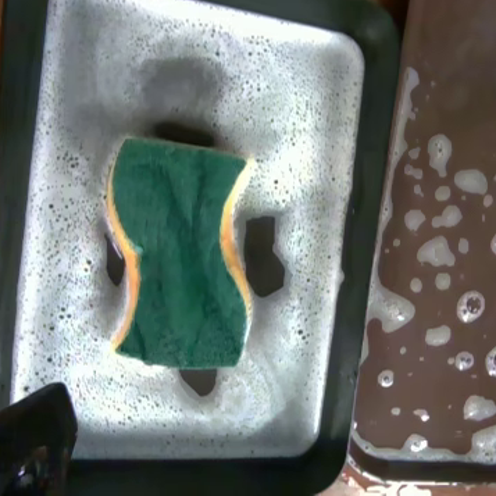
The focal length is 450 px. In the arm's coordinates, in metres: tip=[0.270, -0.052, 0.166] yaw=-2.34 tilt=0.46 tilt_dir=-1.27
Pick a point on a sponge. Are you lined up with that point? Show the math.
Sponge: at (177, 182)
Where the gripper would land: (233, 296)
Error right in the image ≈ -0.029 m
Error up in the image ≈ 0.058 m
Image right, in the arm's axes = (cos(yaw), sin(yaw)) = (cos(-2.34), sin(-2.34)) = (-0.696, -0.718)
Image up, in the arm's axes = (-sin(yaw), cos(yaw)) = (0.718, -0.696)
Move = error right · image right + error up · image up = -0.029 · (-0.696, -0.718) + 0.058 · (0.718, -0.696) = (0.062, -0.020) m
Target = tip + move = (0.270, -0.052) + (0.062, -0.020) = (0.332, -0.072) m
Distance to move = √(0.062² + (-0.020)²) = 0.065 m
Lined up (within 0.02 m)? 0.065 ≥ 0.02, so no
